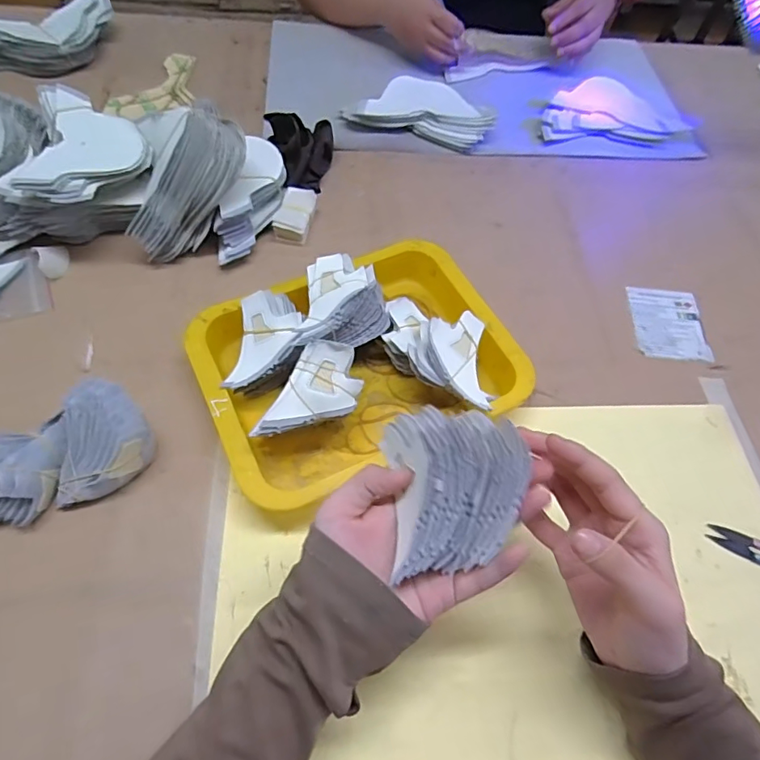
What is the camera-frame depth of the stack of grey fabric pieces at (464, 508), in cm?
28.4
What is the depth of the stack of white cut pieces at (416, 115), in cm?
67.2
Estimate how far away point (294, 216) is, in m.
0.54
